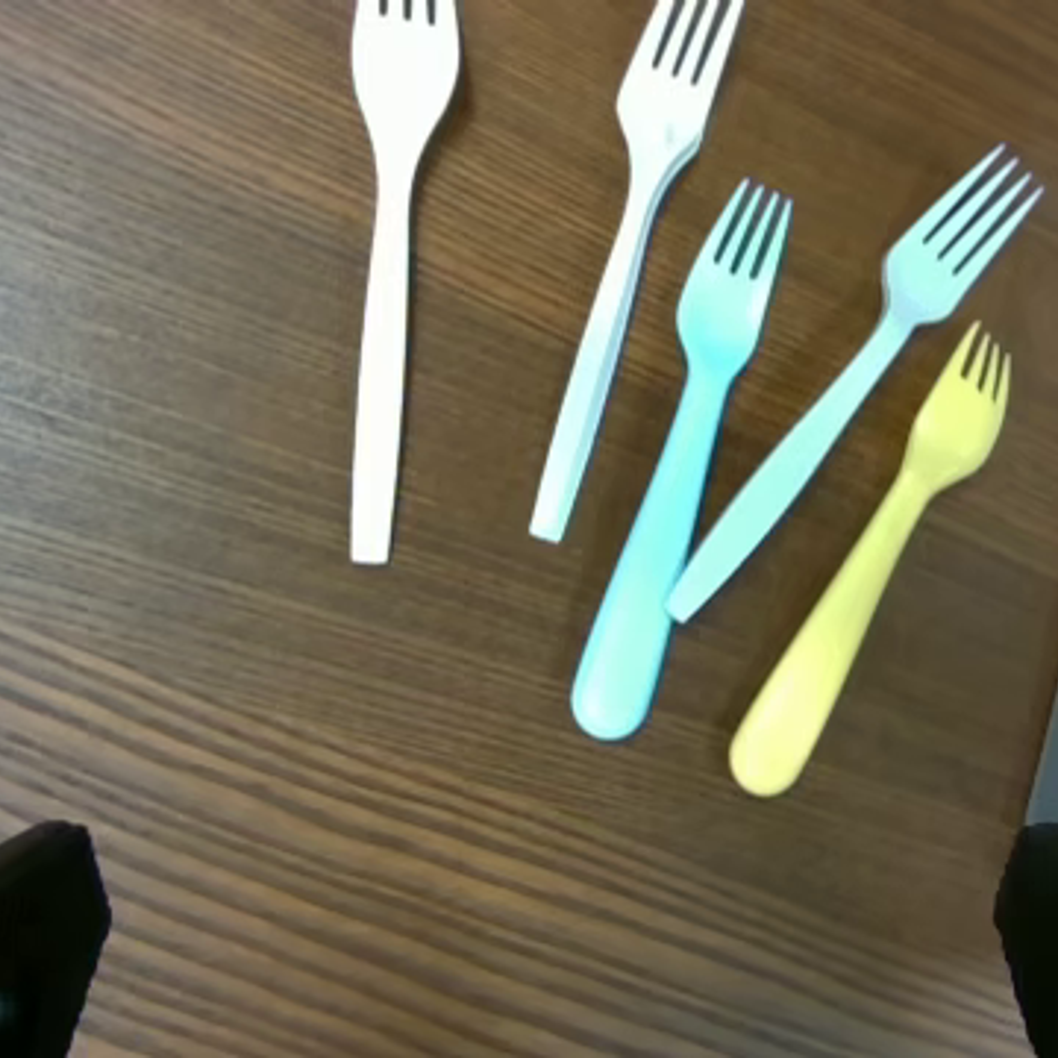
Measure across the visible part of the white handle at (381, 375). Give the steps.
Physical size ~ 10.2 cm
Opposite edges: (370, 563), (394, 173)
Size in the image = sqrt((394 - 370)**2 + (563 - 173)**2) = 391 px
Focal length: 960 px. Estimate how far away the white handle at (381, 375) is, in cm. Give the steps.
Depth = focal length * physical size / size in the image = 960 * 10.2 / 391 = 25.0 cm
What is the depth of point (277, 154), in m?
0.250
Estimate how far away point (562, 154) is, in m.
0.270
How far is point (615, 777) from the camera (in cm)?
26.1
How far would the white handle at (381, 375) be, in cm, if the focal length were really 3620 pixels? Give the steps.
Depth = focal length * physical size / size in the image = 3620 * 10.2 / 391 = 94.4 cm
